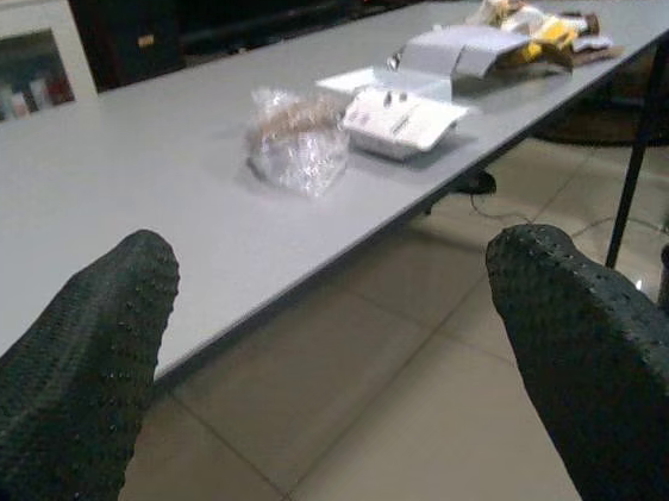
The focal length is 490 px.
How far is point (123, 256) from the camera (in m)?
0.08
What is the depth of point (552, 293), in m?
0.08
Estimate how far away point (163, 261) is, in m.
0.09
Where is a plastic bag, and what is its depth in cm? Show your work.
Pixel: (297, 138)
Opposite edges: (247, 137), (348, 150)
Size in the image = sqrt((348 - 247)**2 + (150 - 137)**2) = 102 px
Physical size ~ 10.0 cm
Distance = focal length * physical size / size in the image = 490 * 10.0 / 102 = 48.0 cm
